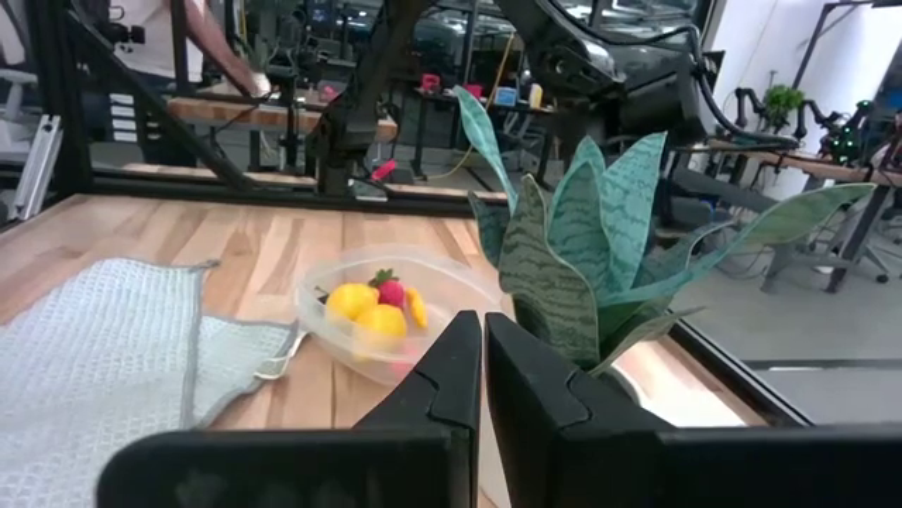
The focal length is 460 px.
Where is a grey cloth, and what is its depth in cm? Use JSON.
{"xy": [127, 369], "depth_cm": 33.2}
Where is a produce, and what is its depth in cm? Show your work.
Location: (355, 297)
Endpoints: (326, 301), (377, 301)
Apparent span = 377 - 326 = 51 px
Physical span: about 4.4 cm
Depth = focal length * physical span / apparent span = 460 * 4.4 / 51 = 39.7 cm
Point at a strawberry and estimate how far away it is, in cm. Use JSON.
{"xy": [386, 282], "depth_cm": 45.2}
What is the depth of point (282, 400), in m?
0.334
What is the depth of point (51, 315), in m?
0.372
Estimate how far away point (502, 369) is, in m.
0.086
